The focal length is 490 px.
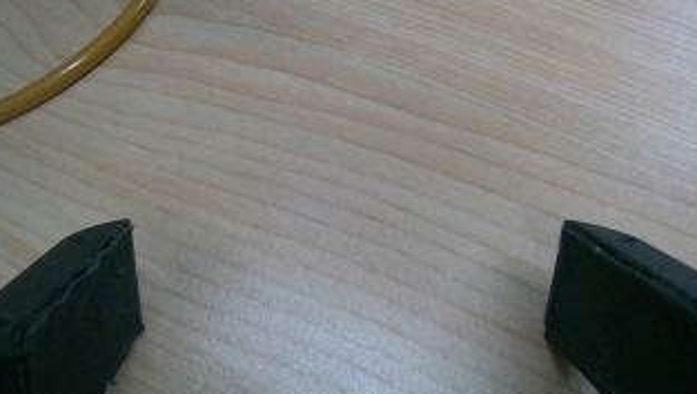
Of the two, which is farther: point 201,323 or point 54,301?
point 201,323

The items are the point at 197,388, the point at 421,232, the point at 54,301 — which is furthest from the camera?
the point at 421,232

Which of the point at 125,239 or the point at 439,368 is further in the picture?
the point at 439,368

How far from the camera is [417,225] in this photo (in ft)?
0.37

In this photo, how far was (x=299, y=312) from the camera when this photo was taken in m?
0.10

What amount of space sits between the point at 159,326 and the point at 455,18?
0.389 ft

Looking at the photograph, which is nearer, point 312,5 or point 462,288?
point 462,288

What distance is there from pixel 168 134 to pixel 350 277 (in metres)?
0.06

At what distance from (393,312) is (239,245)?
0.119 feet

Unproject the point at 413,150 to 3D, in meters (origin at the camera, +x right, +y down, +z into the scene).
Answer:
(0.016, -0.012, 0.123)

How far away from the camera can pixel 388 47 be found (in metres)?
0.14

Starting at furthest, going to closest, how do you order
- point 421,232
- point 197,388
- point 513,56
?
point 513,56 → point 421,232 → point 197,388

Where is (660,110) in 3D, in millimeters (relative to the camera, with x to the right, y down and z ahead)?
(82, -23, 136)

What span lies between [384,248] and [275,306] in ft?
0.09

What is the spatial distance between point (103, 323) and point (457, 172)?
8.5 cm

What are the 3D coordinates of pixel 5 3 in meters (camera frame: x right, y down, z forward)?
(-0.105, -0.059, 0.139)

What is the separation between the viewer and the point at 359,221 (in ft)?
0.37

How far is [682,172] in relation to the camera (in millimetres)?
126

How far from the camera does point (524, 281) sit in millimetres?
108

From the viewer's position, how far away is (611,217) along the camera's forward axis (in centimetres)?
11.8

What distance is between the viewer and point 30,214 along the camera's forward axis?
10.6 centimetres

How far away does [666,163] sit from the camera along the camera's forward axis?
0.417 feet

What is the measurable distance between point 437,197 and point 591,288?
44mm
